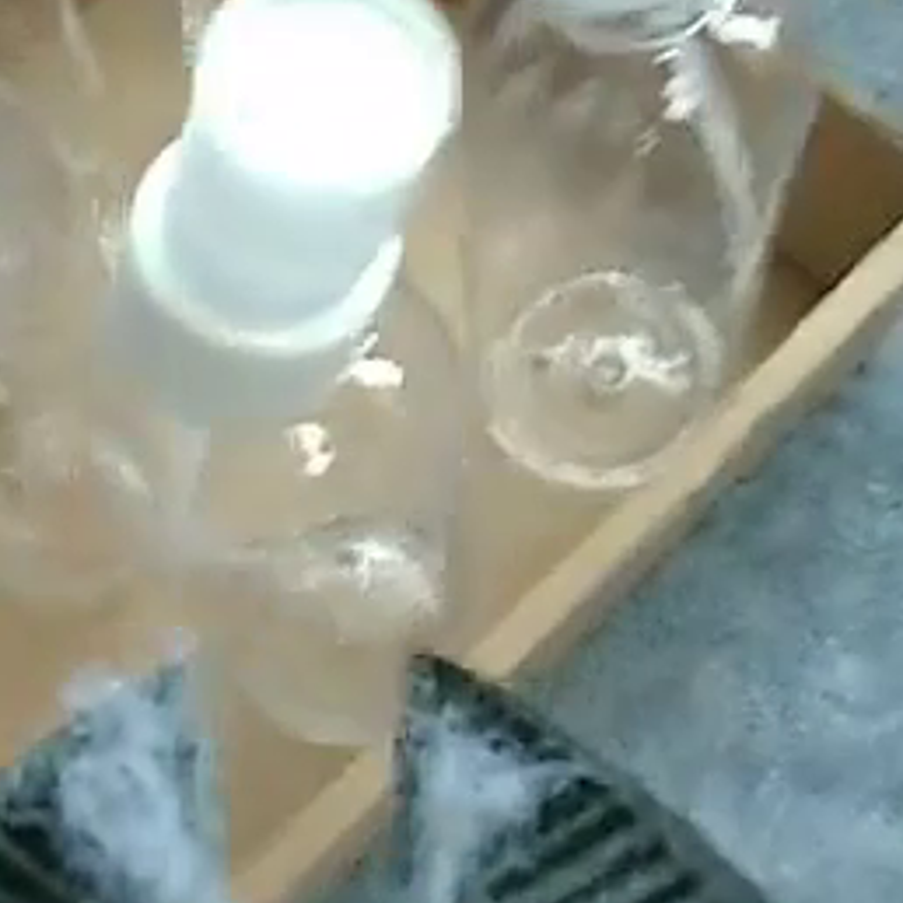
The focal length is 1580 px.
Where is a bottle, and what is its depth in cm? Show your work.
Location: (638, 117)
Edge pixels: (478, 57), (784, 23)
Size in the image = √((784 − 478)² + (57 − 23)²) = 308 px
Real size ≈ 3.2 cm
Depth = focal length × real size ÷ size in the image = 1580 × 3.2 ÷ 308 = 16.4 cm
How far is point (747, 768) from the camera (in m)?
0.225
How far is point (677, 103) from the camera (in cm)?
16.6
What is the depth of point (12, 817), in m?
0.107
